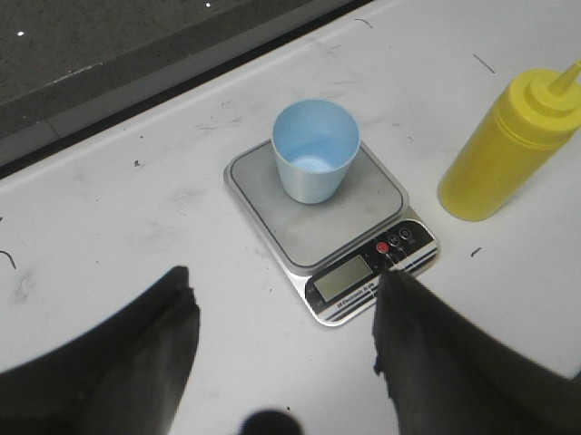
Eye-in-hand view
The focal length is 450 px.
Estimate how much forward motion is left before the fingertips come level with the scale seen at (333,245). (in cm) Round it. 28 cm
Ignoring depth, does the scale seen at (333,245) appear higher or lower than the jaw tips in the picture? higher
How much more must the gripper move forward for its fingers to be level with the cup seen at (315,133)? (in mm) 305 mm
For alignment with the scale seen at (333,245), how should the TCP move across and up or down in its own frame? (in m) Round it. right 0.04 m; down 0.11 m
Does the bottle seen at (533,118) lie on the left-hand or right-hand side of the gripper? right
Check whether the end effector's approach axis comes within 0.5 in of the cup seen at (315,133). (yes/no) no
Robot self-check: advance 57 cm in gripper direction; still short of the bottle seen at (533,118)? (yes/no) no
